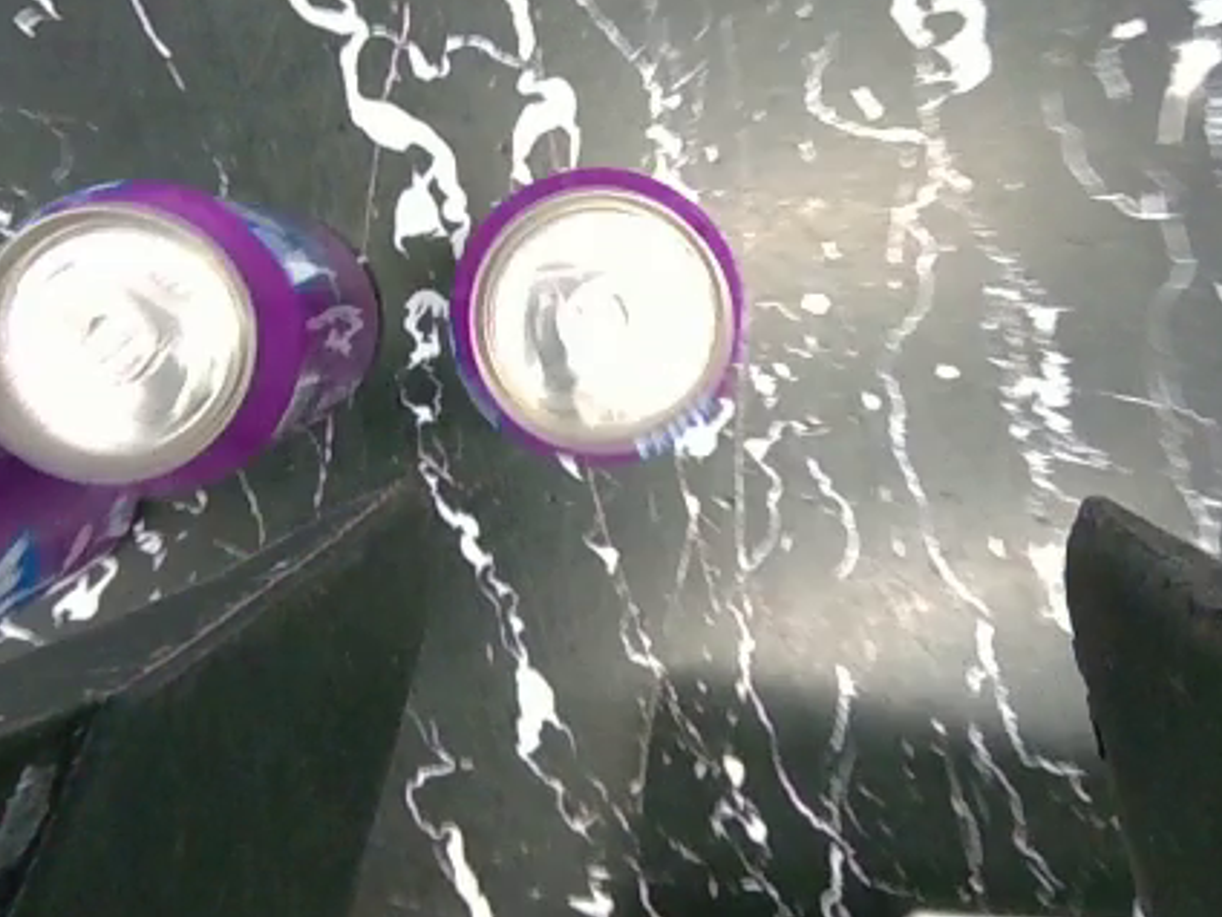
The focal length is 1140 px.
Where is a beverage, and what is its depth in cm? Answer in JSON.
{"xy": [595, 292], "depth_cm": 23.3}
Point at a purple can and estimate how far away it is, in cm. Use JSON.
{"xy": [165, 327], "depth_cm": 22.1}
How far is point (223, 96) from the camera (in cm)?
32.4
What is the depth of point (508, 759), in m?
0.353
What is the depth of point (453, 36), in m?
0.333
